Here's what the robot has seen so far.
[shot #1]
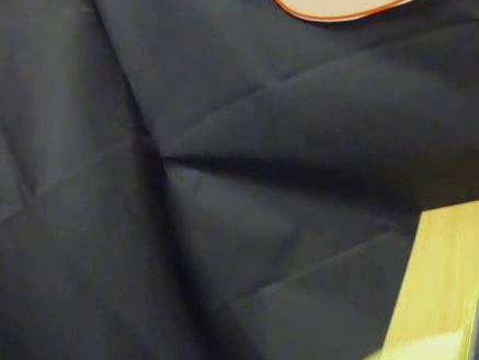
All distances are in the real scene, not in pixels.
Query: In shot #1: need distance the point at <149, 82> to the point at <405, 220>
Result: 620 millimetres
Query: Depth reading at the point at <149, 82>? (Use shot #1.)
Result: 722 millimetres
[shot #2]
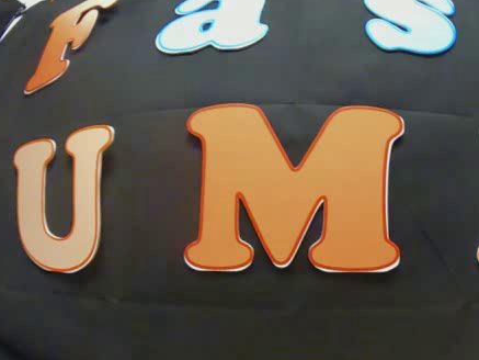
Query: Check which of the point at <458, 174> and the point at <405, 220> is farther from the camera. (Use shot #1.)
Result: the point at <405, 220>
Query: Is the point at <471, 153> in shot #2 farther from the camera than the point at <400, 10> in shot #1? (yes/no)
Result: yes
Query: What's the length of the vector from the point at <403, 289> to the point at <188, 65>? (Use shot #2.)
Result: 643 millimetres
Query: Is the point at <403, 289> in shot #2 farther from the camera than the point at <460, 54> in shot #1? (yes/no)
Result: yes
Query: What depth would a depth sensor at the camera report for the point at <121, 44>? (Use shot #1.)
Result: 700 millimetres
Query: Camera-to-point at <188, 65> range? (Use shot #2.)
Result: 670 millimetres
